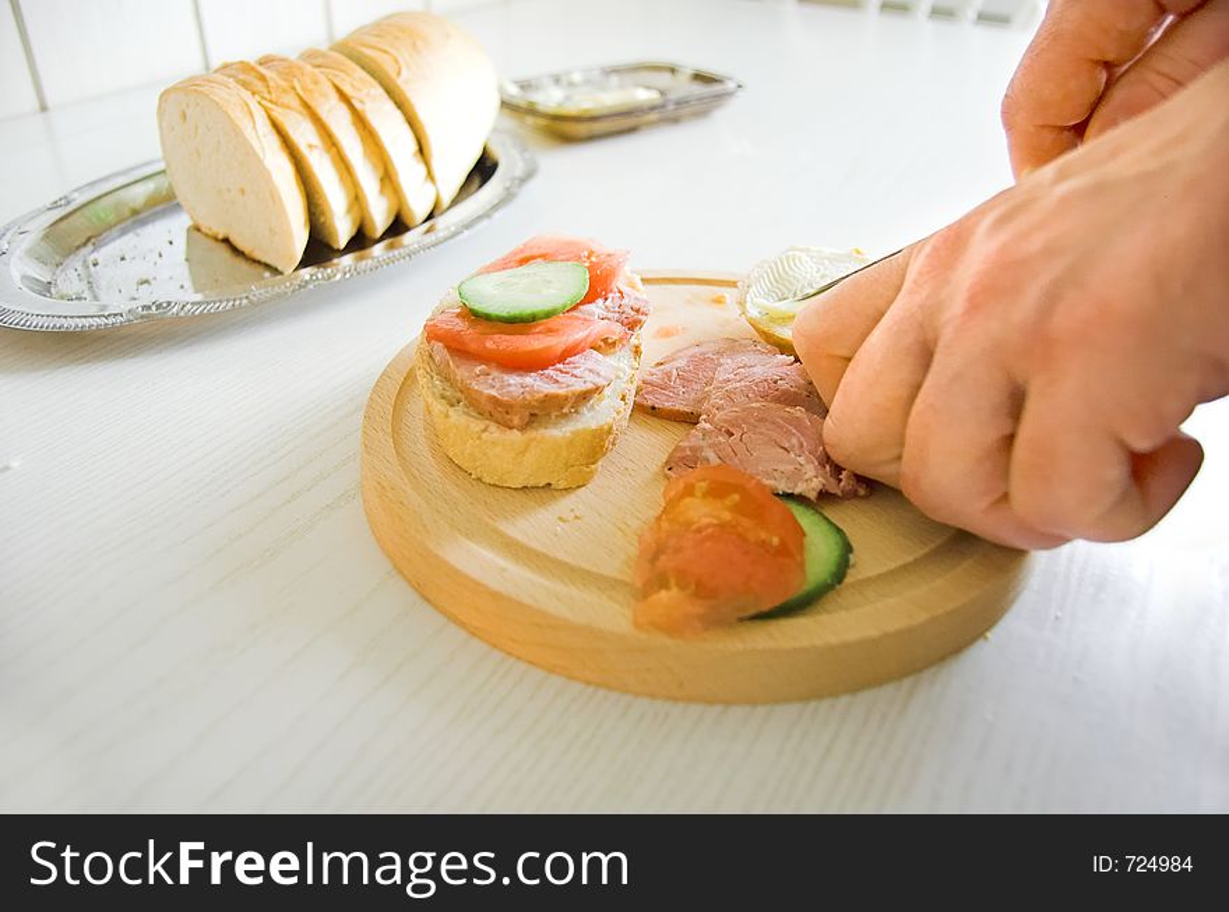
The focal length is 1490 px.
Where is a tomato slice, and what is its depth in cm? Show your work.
Location: (521, 337)
Opposite edges: (423, 333), (623, 340)
Size in pixels = √((623 - 423)² + (340 - 333)²) = 200 px
Actual size ≈ 6.9 cm
Distance from the camera = focal length × actual size / size in pixels = 1490 × 6.9 / 200 = 51.4 cm
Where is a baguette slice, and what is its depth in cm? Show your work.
Location: (541, 439)
Opposite edges: (435, 433), (624, 425)
Size in pixels = √((624 - 435)² + (433 - 425)²) = 189 px
Actual size ≈ 6.5 cm
Distance from the camera = focal length × actual size / size in pixels = 1490 × 6.5 / 189 = 51.2 cm
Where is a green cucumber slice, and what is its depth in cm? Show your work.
Location: (525, 291)
Opposite edges: (462, 300), (588, 282)
Size in pixels = √((588 - 462)² + (300 - 282)²) = 127 px
Actual size ≈ 4.5 cm
Distance from the camera = focal length × actual size / size in pixels = 1490 × 4.5 / 127 = 52.8 cm
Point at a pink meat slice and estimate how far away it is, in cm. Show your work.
Location: (767, 450)
Opposite edges: (689, 433), (865, 485)
Size in pixels = √((865 - 689)² + (485 - 433)²) = 184 px
Actual size ≈ 6.3 cm
Distance from the camera = focal length × actual size / size in pixels = 1490 × 6.3 / 184 = 51.0 cm
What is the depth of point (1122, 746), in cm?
43.9
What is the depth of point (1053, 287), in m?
0.420
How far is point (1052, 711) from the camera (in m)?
0.448
